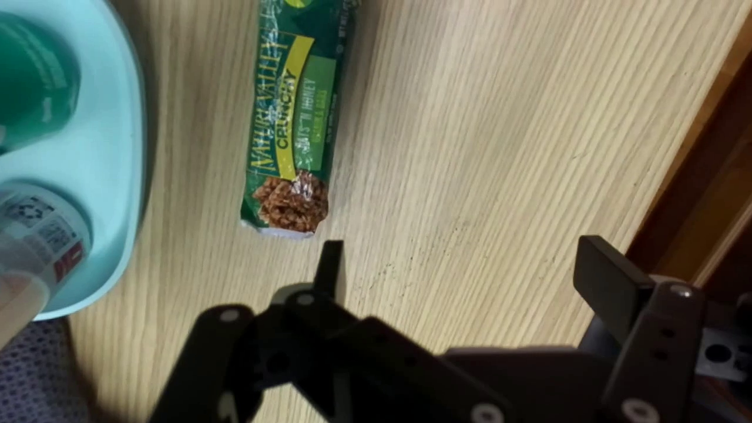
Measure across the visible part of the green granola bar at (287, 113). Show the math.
Actual span ≈ 3.8 cm
Endpoints: (253, 109), (337, 119)
Span in the image = √((337 − 253)² + (119 − 109)²) = 85 px
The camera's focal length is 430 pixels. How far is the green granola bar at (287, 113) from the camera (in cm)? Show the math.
Depth = focal length × actual span ÷ span in the image = 430 × 3.8 ÷ 85 = 19.2 cm
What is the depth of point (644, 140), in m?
0.24
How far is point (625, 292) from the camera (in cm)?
12.4
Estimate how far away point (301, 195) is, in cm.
21.2
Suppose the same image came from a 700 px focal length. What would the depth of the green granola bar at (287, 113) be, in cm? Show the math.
Depth = focal length × actual span ÷ span in the image = 700 × 3.8 ÷ 85 = 31.3 cm
